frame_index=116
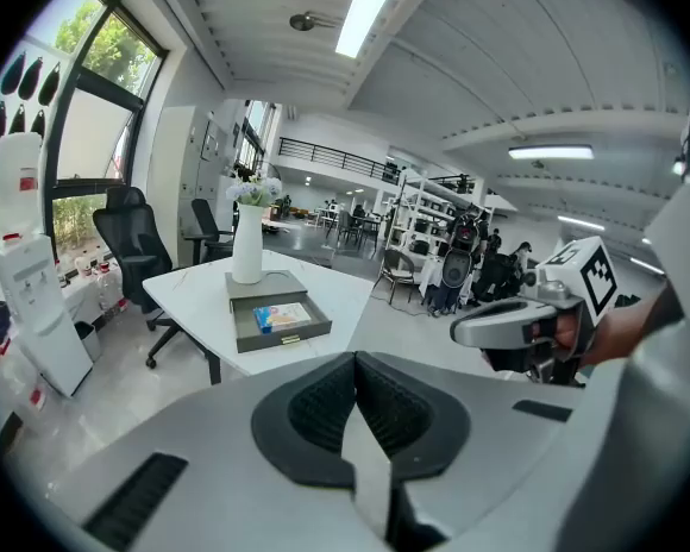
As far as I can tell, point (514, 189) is 3.1 m from the camera.
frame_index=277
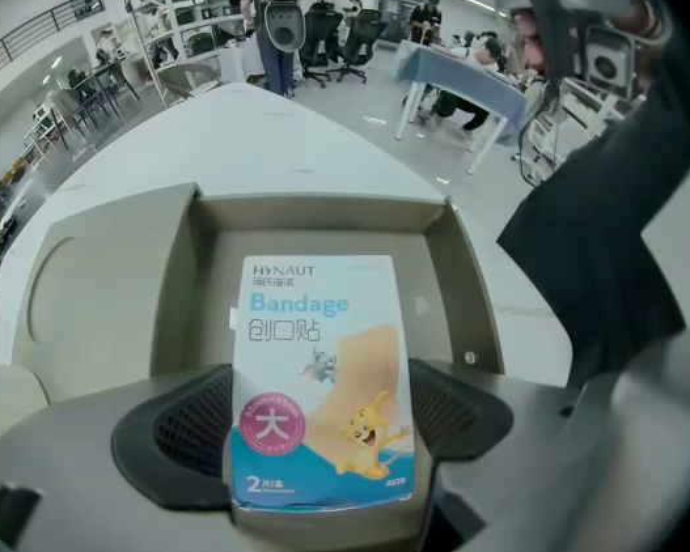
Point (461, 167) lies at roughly 1.6 m from the camera.
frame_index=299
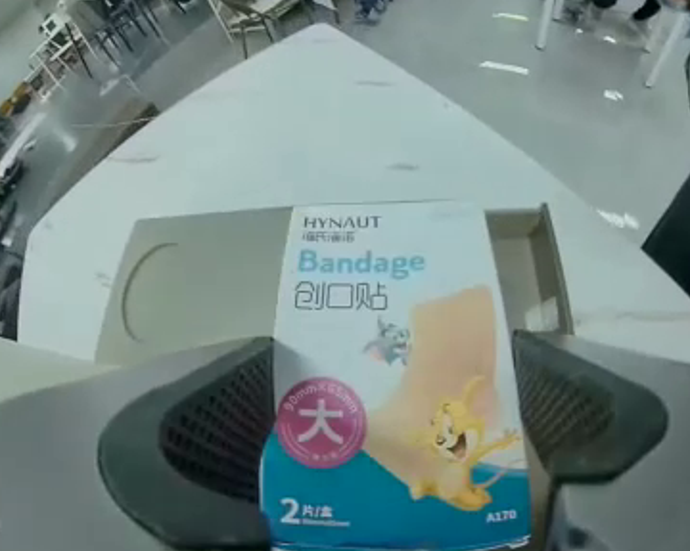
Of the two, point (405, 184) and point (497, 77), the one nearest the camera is point (405, 184).
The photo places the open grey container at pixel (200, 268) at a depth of 0.2 m.
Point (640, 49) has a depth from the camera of 0.9 m.
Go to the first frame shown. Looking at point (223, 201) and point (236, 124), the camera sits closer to point (223, 201).
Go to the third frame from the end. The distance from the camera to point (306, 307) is 0.5 m.
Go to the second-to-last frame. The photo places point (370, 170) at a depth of 0.2 m.
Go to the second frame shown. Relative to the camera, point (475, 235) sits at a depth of 0.2 m.
